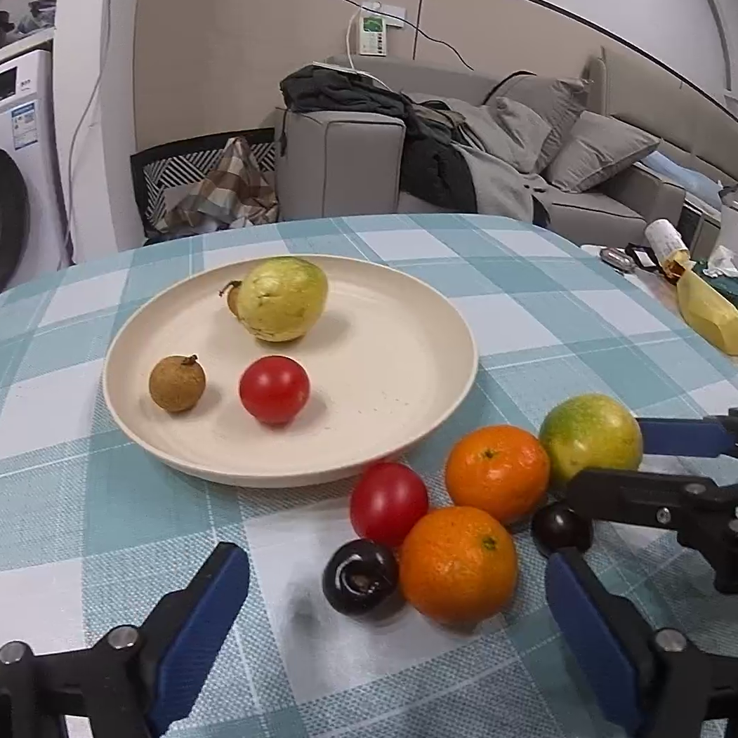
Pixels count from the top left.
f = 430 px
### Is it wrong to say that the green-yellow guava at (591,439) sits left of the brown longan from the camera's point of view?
yes

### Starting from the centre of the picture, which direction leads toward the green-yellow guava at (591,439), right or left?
right

